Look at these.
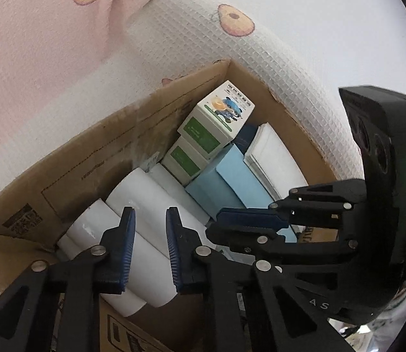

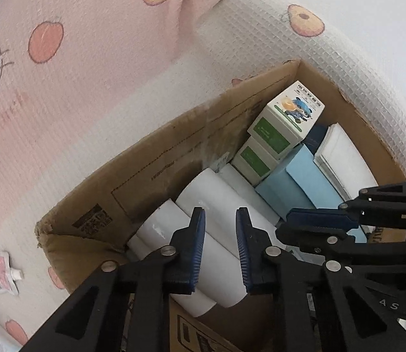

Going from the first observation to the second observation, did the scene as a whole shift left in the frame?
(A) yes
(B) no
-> B
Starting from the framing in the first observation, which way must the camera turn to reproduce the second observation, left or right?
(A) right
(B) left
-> B
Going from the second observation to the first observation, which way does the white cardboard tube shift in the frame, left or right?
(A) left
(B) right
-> A
